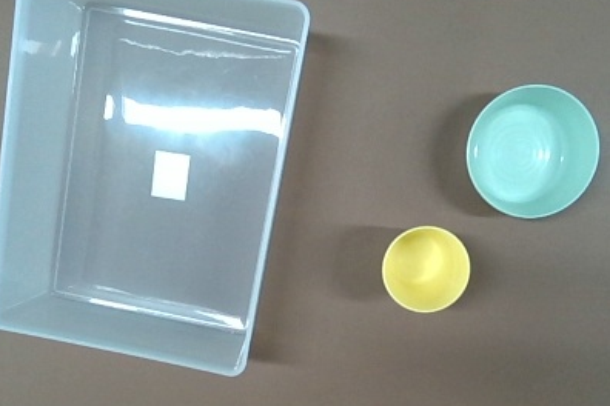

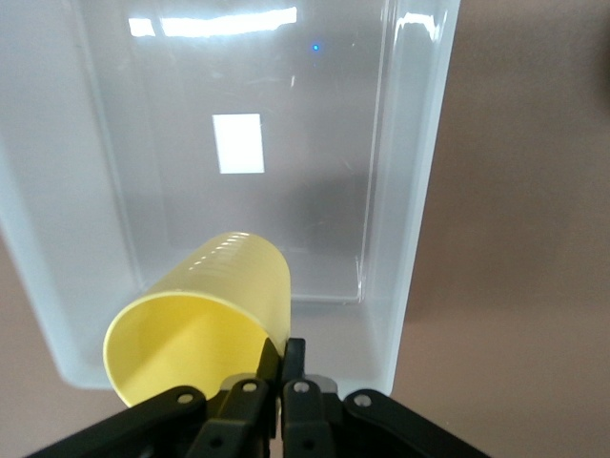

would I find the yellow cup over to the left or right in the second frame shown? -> left
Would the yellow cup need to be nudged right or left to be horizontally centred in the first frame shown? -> left
